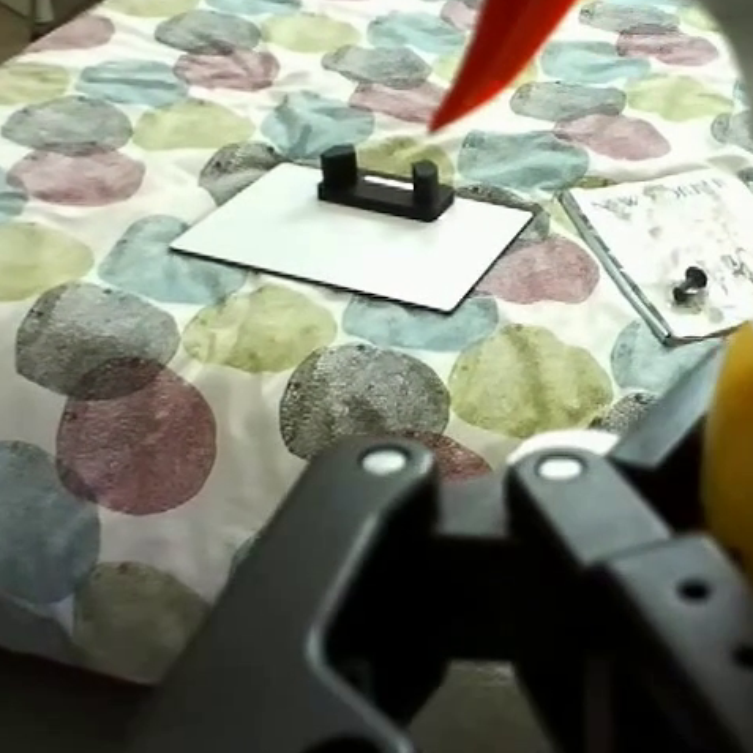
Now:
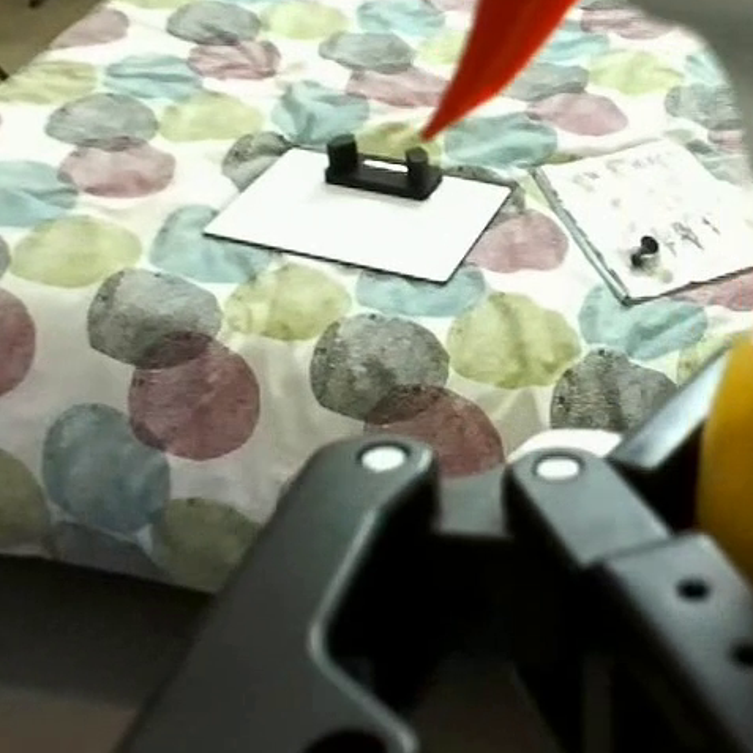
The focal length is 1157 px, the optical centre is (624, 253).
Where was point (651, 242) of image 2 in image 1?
[697, 275]
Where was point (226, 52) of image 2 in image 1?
[218, 62]
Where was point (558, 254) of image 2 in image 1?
[586, 286]
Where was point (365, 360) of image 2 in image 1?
[347, 399]
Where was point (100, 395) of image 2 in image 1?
[23, 431]
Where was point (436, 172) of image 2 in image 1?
[447, 192]
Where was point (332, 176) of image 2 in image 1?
[325, 191]
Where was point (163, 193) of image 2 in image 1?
[127, 202]
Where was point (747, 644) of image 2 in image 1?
on the gripper
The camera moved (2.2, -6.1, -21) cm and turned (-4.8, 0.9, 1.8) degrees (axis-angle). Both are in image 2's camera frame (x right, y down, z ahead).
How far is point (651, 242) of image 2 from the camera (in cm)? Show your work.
In image 1: (697, 275)
Lens distortion: small
Corrected for the turn = (697, 275) rotated by (4.8, -0.9, -1.8) degrees = (678, 176)
Disparity in y = 176 - 242 = -66 px
Pixels from centre = 176 - 253 = -77 px
Depth = (focal length × move down - pixels from centre × move ahead) / disparity = (1157 × (-6.1) - (-77) × (-21)) / (-66) = (-7057.7 - 1617) / (-66) = -8674.7 / (-66) = 131.4 cm
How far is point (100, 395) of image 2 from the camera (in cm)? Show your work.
In image 1: (23, 431)
Lens distortion: small
Corrected for the turn = (23, 431) rotated by (4.8, -0.9, -1.8) degrees = (10, 353)
Disparity in x = 10 - 100 = -90 px
Pixels from centre = 10 - 624 = -614 px
Depth = (focal length × move right - pixels from centre × move ahead) / disparity = (1157 × 2.2 - (-614) × (-21)) / (-90) = (2545.4 - 12894) / (-90) = -10348.6 / (-90) = 115.0 cm
